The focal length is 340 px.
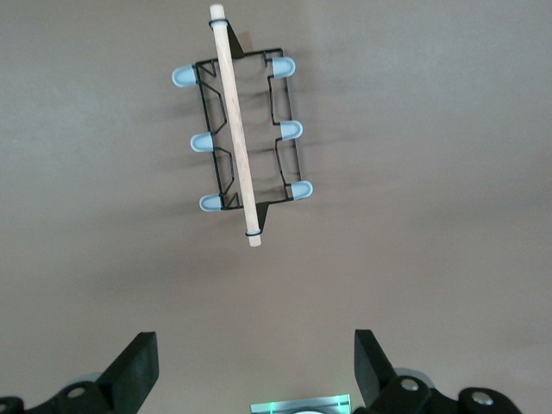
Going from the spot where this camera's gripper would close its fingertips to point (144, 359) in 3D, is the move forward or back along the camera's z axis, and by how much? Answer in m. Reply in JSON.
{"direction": "back", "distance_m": 0.028}

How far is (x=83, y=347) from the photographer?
0.619 m

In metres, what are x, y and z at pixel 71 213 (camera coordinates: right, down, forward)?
(-0.347, 0.005, 0.555)

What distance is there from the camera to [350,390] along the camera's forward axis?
2.084ft

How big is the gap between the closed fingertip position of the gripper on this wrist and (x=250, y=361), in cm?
51.0

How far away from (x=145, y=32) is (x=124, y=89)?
8.8 centimetres

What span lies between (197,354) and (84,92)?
0.485m

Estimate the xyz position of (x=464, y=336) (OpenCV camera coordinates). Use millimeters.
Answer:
(338, 229, 603)

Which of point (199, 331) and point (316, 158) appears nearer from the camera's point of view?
point (316, 158)

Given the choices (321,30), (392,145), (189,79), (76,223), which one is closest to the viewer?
(189,79)

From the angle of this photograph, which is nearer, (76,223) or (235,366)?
(76,223)

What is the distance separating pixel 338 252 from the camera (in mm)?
566

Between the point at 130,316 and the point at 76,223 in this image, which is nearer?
the point at 76,223

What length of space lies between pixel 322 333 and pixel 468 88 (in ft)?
1.537

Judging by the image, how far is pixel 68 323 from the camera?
60.7cm

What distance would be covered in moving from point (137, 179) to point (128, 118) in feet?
0.315

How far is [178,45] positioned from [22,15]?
0.225m

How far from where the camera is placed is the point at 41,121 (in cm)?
51.8

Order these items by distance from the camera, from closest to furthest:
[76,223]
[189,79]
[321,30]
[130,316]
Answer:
1. [189,79]
2. [321,30]
3. [76,223]
4. [130,316]

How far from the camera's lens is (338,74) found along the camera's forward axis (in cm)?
49.6

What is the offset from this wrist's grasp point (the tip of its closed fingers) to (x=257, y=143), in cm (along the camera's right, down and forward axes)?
(-2.3, -16.7, 35.9)

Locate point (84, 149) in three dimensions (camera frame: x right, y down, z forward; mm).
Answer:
(-308, -97, 528)

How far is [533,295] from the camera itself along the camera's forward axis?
58.1 cm

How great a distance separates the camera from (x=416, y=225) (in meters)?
0.552

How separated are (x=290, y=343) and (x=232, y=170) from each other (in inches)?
13.07

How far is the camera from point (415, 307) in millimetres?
590

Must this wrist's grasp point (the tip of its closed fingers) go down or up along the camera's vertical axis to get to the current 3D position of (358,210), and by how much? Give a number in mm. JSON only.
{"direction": "up", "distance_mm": 62}
